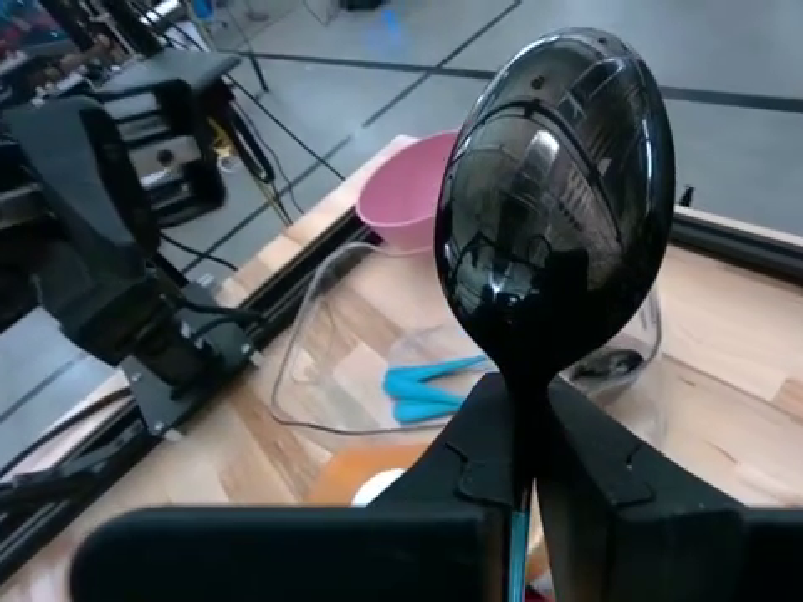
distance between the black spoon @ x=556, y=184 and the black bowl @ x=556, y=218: 0.005 metres.
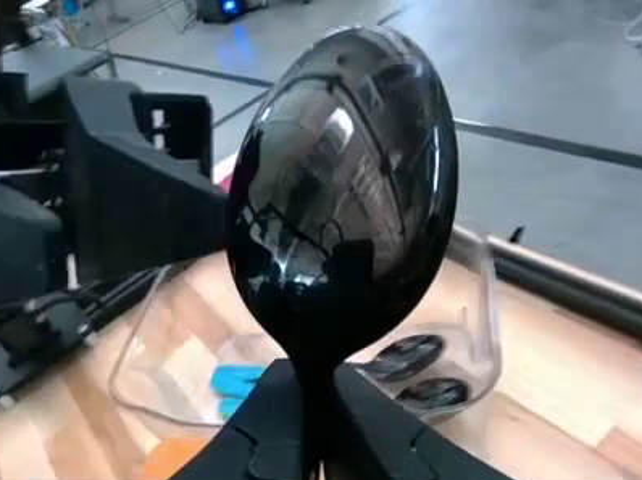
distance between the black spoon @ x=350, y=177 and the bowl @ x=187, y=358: 0.447 metres.
